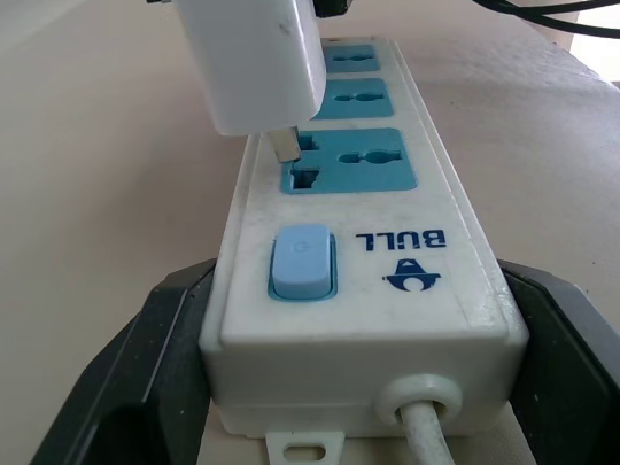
Q1. Find the distance between the pale blue switch at (303, 261) and the camera. In cm, please. Digits only.
A1. 9

Q2. What's the camera depth reading for the charger at (247, 39), in cm? Digits only.
A2. 9

Q3. I want to know how far pixel (419, 202) is from the camera. In cm, please. Digits only.
A3. 11

Q4. Is pixel (264, 237) more than 4 centimetres from where the picture was taken?
A4. Yes.

